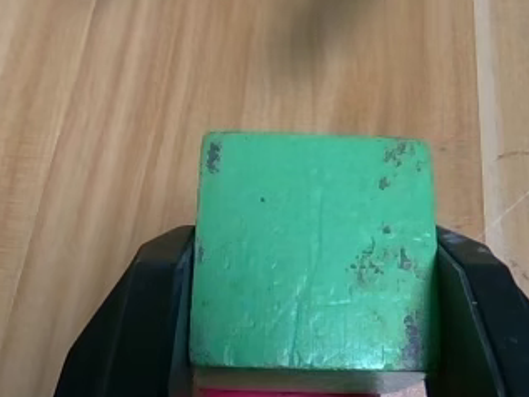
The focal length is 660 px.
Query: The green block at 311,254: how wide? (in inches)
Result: 1.5 in
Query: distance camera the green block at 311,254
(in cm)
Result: 10.7 cm
